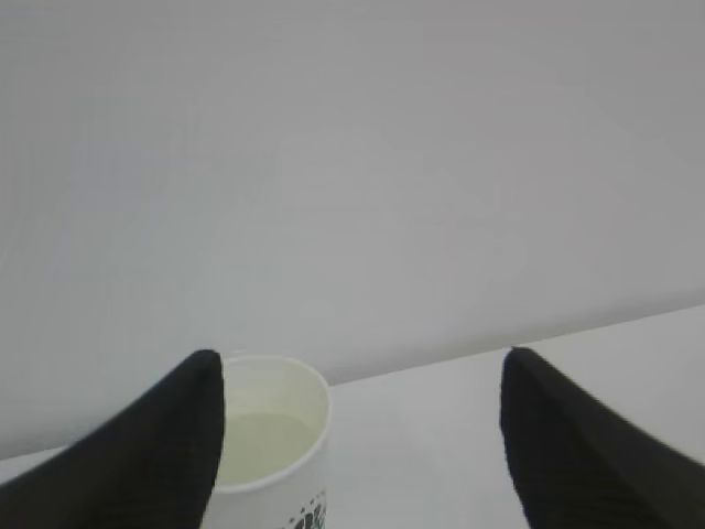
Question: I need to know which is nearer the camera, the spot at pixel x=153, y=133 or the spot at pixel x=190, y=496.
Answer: Checking the spot at pixel x=153, y=133 against the spot at pixel x=190, y=496, the one with less depth is the spot at pixel x=190, y=496.

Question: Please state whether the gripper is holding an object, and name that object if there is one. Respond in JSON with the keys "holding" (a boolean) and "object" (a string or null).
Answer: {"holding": false, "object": null}

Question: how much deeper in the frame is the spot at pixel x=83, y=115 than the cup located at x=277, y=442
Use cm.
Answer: Relative to the camera, the spot at pixel x=83, y=115 is deeper than the cup located at x=277, y=442 by 4.4cm.

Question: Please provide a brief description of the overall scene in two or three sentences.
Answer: A white cup with a dark printed pattern stands on a plain white surface, partly hidden behind the left finger of a gripper. The two dark gripper fingers extend into view from the lower corners and are spread apart. A plain, light grey wall fills the background.

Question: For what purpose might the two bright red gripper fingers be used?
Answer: The gripper fingers are black, not red.

